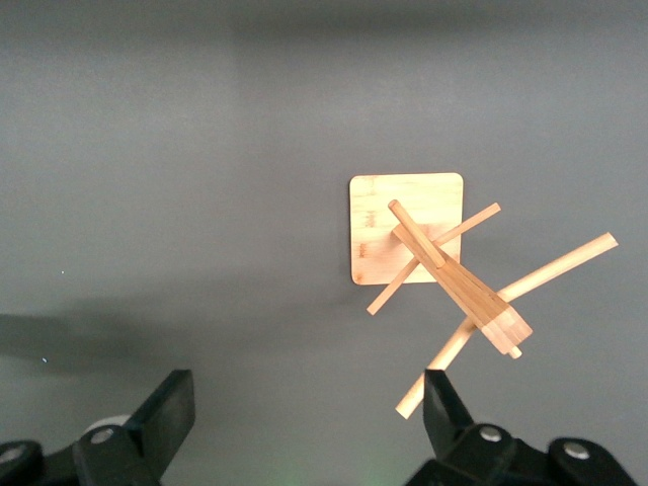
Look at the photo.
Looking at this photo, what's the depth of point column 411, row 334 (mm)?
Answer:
Its depth is about 612 millimetres.
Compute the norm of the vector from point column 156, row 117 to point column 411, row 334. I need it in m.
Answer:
The distance is about 0.490 metres.
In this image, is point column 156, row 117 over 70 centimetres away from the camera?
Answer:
no
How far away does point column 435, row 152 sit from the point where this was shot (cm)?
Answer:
Depth: 55.3 centimetres.
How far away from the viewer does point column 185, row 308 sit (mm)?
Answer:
The camera is 596 millimetres from point column 185, row 308.
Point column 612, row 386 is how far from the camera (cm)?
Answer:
Roughly 63.7 centimetres from the viewpoint.
